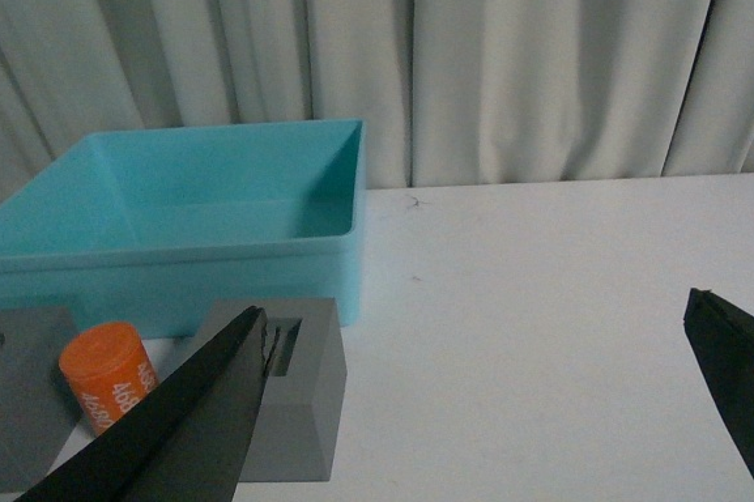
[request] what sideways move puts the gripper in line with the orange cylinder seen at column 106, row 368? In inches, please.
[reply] 7.9in left
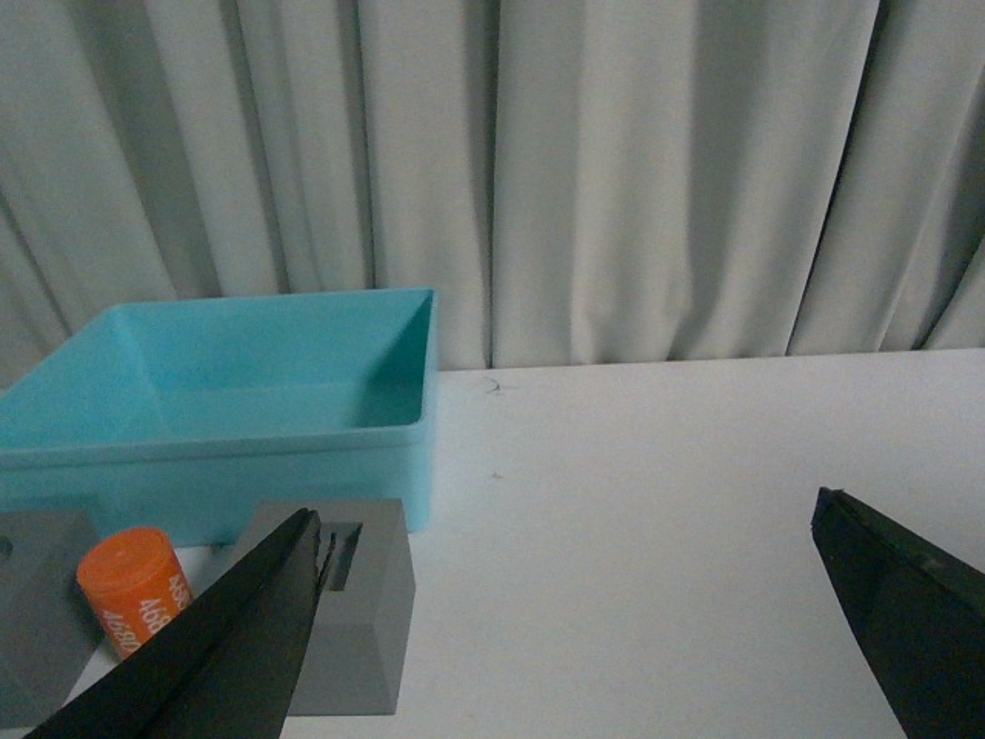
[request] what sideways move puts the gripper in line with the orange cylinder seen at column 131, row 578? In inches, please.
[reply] 8.0in left
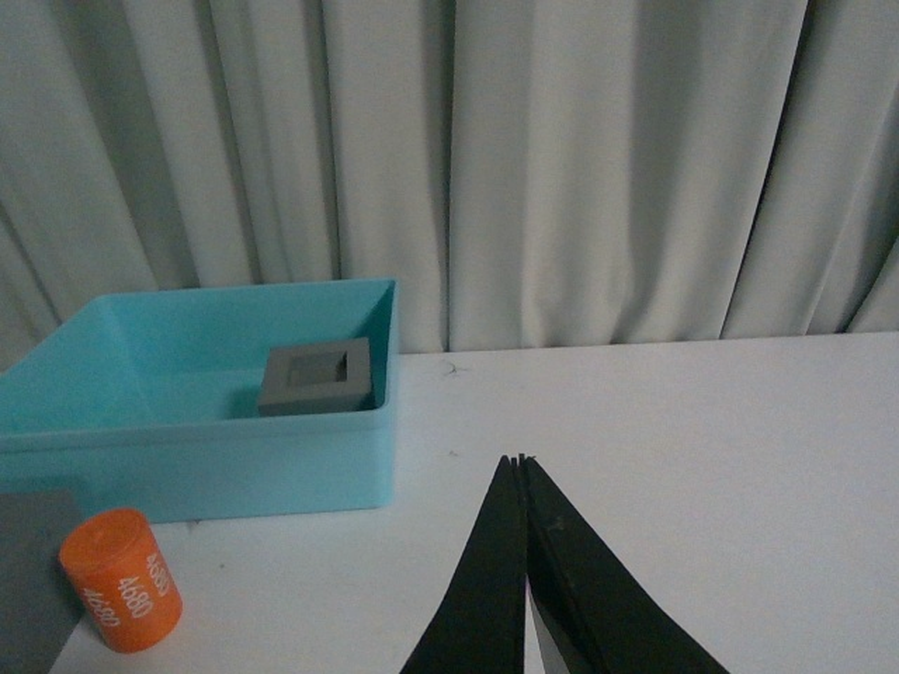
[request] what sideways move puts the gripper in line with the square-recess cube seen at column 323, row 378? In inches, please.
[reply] 4.6in left
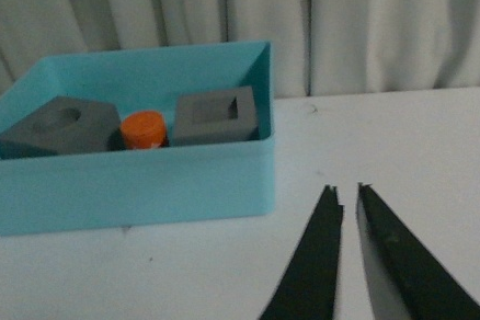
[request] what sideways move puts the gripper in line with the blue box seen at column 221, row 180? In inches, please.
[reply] 3.1in left
